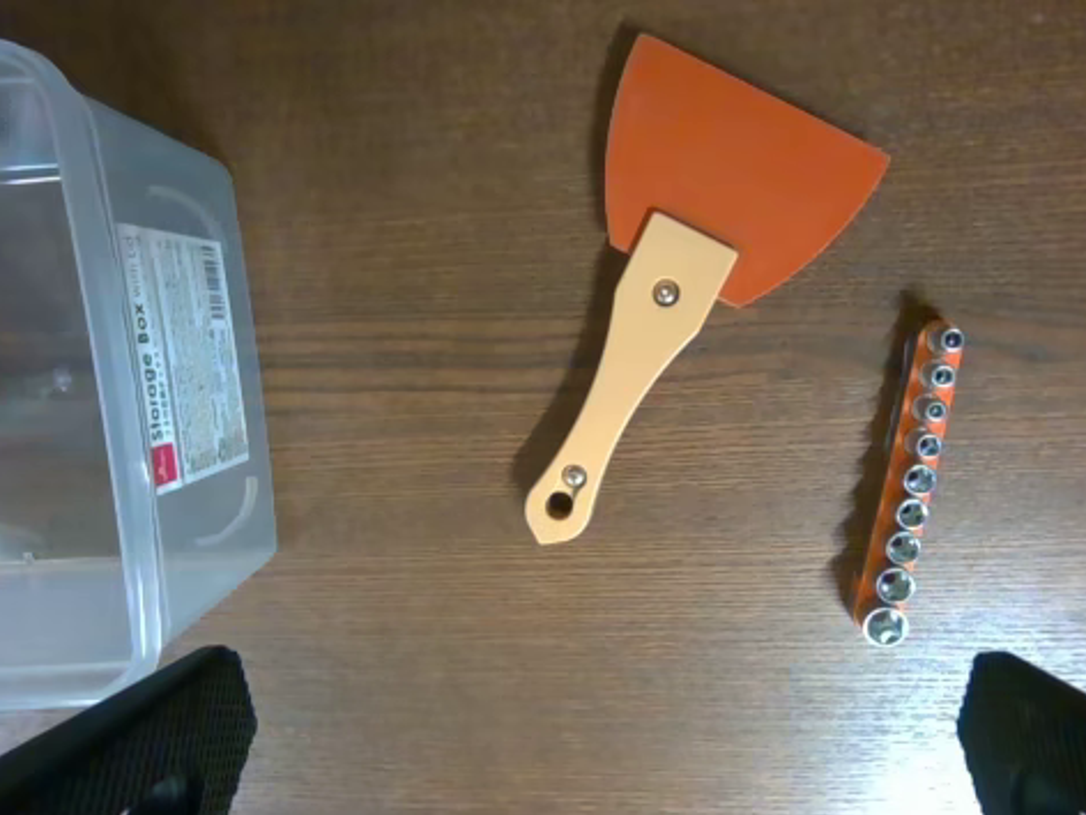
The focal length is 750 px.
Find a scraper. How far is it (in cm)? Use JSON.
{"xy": [739, 183], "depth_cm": 26.6}
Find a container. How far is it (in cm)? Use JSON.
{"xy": [70, 519], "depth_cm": 31.8}
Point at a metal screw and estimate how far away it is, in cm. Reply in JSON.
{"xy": [668, 291], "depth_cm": 27.4}
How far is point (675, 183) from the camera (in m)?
0.268
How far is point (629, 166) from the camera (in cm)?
26.9
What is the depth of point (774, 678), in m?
0.303
